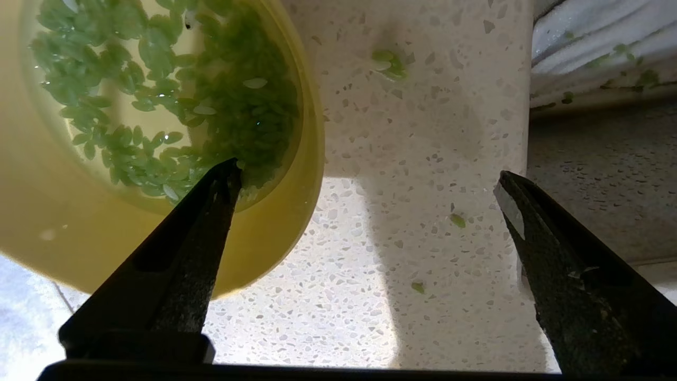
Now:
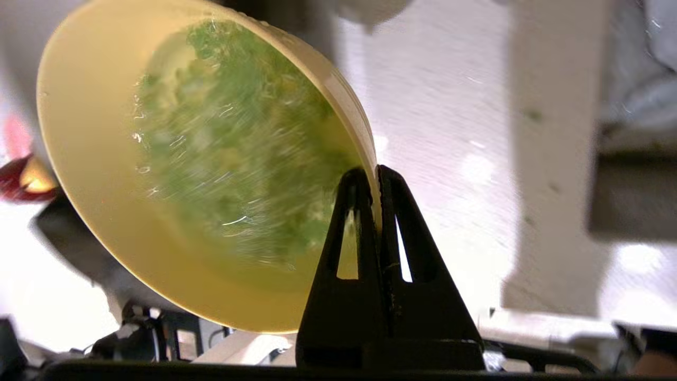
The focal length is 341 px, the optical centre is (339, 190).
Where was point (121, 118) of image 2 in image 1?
out of view
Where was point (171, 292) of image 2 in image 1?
out of view
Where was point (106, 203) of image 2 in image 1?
out of view
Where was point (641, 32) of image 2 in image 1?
out of view
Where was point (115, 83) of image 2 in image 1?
out of view
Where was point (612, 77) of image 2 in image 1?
out of view
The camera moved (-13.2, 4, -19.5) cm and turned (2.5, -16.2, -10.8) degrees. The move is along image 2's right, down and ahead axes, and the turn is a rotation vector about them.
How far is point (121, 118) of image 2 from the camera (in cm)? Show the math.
Same point in image 1: out of view, so can't triangulate
Estimated depth ≈ 17.1 cm
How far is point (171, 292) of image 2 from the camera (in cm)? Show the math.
Same point in image 1: out of view, so can't triangulate
Estimated depth ≈ 18.1 cm
